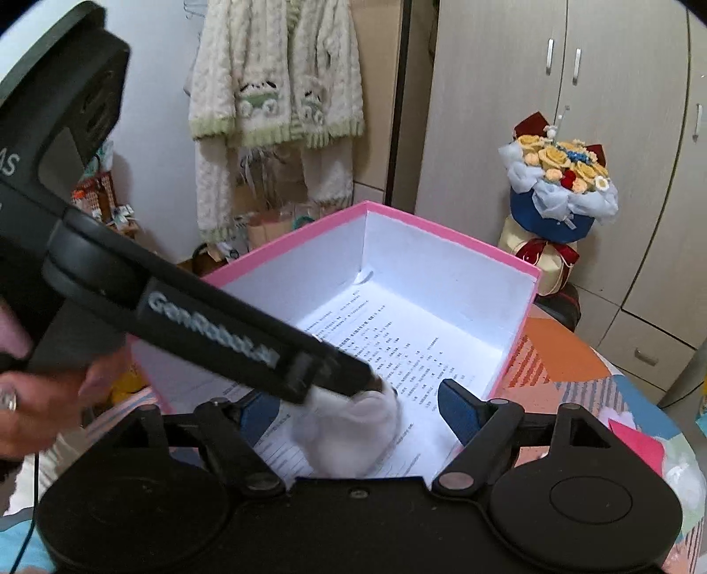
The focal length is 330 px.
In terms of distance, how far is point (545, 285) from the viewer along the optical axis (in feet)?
2.176

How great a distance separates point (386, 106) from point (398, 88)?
398mm

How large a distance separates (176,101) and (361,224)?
130.9 cm

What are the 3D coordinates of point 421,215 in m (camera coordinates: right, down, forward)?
(0.201, -0.303, 0.994)

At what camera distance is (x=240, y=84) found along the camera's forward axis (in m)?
0.691

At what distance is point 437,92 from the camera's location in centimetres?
75.2

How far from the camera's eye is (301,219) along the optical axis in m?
1.071

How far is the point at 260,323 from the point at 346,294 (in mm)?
315

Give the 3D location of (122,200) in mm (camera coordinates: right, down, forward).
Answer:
(-1006, -476, 1089)

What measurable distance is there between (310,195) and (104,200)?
2.587 ft

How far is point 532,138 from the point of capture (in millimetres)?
534

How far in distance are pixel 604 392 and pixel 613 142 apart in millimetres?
661

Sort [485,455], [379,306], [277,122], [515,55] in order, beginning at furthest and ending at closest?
1. [277,122]
2. [515,55]
3. [379,306]
4. [485,455]

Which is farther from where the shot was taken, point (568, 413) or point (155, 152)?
point (155, 152)

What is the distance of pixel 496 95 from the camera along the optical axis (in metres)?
0.670

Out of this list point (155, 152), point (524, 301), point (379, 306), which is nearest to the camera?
point (524, 301)

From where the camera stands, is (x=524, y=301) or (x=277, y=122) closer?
(x=524, y=301)

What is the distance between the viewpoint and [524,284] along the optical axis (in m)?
0.286

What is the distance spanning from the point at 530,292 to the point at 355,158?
103.6 centimetres

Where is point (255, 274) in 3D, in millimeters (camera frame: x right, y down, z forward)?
(-86, -32, 269)

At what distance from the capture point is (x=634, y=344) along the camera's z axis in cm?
74.3

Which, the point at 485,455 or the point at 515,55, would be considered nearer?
the point at 485,455

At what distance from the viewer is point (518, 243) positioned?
0.663 metres
